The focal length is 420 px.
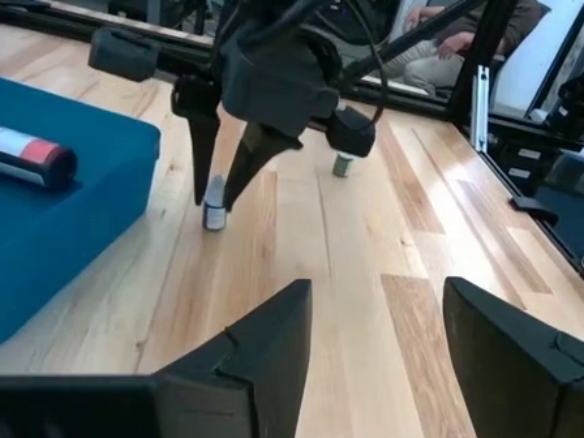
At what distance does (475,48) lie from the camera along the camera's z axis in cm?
68.1

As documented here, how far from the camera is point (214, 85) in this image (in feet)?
0.91

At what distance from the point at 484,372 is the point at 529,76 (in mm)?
3198

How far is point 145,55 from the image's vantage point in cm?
25.4

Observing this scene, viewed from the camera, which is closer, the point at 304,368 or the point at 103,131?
the point at 304,368

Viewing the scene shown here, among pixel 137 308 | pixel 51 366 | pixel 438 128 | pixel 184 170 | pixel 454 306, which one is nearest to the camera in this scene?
pixel 454 306

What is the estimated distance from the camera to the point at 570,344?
6.3cm

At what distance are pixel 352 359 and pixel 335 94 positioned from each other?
167 mm

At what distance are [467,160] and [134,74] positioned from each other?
0.50 metres

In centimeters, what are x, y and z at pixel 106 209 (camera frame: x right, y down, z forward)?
(-12.0, -0.6, 29.3)

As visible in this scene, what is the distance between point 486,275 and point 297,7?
28.6 cm

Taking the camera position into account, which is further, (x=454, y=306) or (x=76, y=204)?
(x=76, y=204)

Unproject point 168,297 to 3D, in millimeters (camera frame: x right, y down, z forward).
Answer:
(-80, 52, 290)

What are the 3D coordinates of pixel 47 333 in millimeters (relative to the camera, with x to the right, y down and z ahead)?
(-136, 64, 253)

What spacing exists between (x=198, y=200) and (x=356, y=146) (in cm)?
12.3

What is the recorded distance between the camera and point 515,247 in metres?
0.43

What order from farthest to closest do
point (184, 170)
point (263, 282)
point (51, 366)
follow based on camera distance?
point (184, 170) > point (263, 282) > point (51, 366)

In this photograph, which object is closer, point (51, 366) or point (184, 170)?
point (51, 366)

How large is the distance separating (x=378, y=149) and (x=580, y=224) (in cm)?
101.4

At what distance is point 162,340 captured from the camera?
26.1 cm

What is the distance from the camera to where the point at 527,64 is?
266.4 cm

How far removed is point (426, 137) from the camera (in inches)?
25.88

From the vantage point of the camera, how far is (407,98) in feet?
2.50
